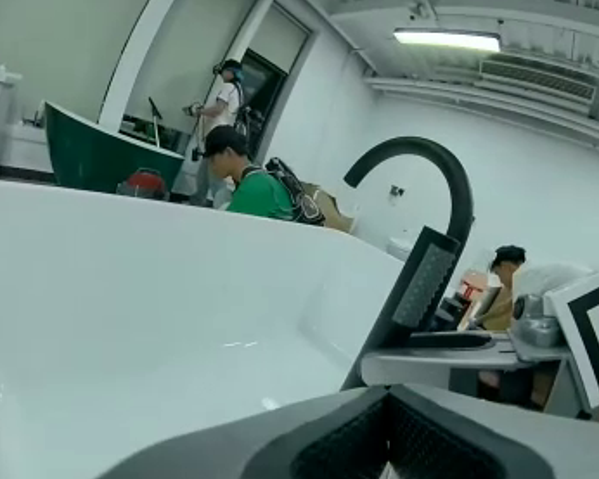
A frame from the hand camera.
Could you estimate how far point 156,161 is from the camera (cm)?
225.1 centimeters

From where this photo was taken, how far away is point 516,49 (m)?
1.803 meters

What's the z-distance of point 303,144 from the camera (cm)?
380.0 centimeters

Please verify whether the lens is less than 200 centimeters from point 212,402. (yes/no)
yes

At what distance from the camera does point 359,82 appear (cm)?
386.2 centimeters

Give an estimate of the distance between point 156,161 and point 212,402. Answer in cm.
213.4 centimeters

